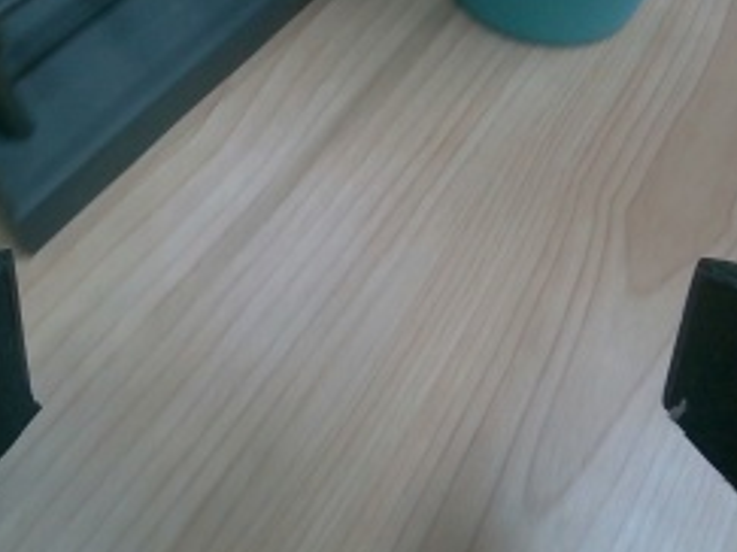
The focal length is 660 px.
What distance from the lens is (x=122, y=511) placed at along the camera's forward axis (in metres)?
0.127

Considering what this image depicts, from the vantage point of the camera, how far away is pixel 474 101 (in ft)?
0.633

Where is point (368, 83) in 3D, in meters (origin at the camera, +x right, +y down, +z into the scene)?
(0.000, -0.057, 0.193)

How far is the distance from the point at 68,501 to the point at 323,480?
0.051 meters

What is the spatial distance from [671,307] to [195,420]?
11.1cm

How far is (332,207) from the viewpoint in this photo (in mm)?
169

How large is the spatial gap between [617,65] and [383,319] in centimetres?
11.3

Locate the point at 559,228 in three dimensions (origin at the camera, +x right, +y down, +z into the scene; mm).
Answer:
(47, -12, 171)

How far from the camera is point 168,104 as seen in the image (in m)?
0.171

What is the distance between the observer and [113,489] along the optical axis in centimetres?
12.9

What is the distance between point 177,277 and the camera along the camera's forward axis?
0.508ft

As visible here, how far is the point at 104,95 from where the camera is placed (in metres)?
0.160

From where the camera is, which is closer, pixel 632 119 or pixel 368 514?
pixel 368 514

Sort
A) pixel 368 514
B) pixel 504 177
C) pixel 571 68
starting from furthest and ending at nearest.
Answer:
pixel 571 68 > pixel 504 177 > pixel 368 514

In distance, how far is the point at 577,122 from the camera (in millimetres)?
191

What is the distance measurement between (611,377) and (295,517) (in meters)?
0.075

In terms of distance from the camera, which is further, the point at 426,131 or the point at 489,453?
the point at 426,131

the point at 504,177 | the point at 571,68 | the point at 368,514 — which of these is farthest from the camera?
the point at 571,68

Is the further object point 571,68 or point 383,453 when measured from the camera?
point 571,68

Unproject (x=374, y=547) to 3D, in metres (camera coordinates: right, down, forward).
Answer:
(0.001, 0.052, 0.129)

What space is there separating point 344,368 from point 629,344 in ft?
0.211

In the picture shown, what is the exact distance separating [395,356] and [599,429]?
44 millimetres

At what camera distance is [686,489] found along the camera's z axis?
14.0cm
